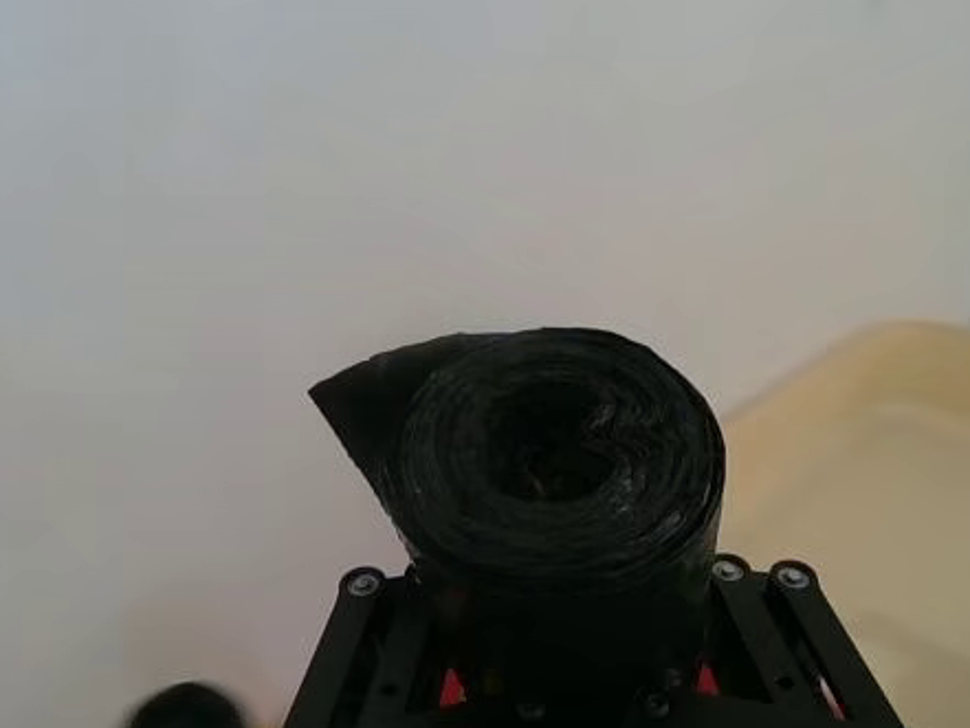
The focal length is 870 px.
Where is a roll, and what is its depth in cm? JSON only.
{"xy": [542, 467], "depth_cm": 12.8}
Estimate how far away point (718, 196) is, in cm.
46.7
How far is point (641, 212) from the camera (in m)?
0.428
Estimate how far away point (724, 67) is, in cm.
43.0
